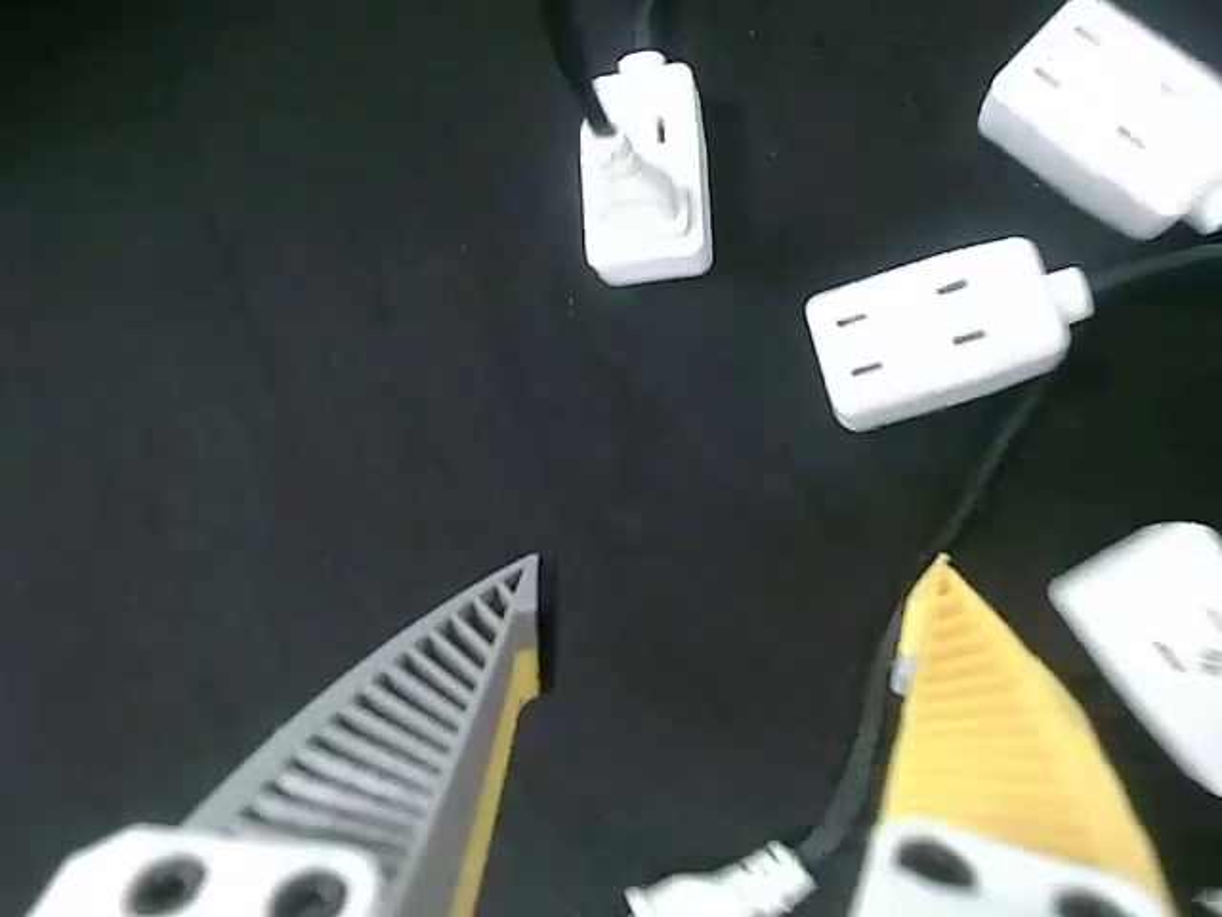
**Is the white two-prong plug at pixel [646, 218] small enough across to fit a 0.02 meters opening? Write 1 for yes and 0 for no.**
0

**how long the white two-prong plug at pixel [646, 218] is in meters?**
around 0.059 meters

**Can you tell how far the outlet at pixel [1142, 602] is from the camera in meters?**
I'd estimate 0.171 meters.

